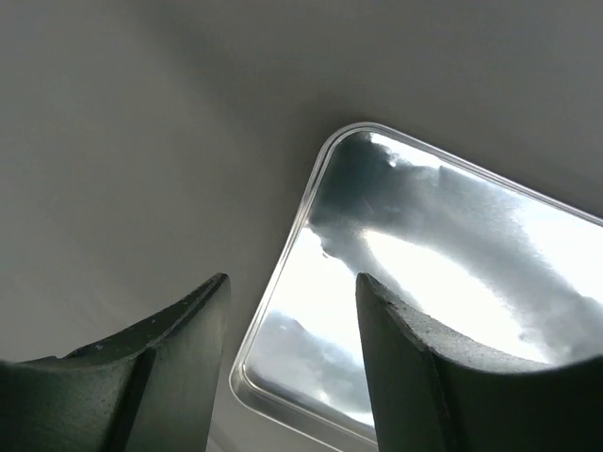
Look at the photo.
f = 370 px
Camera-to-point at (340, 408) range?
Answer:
About 0.224 meters.
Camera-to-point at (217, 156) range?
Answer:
About 0.185 meters.
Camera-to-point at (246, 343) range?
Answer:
About 0.218 meters.
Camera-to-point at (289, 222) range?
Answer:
About 0.190 meters.
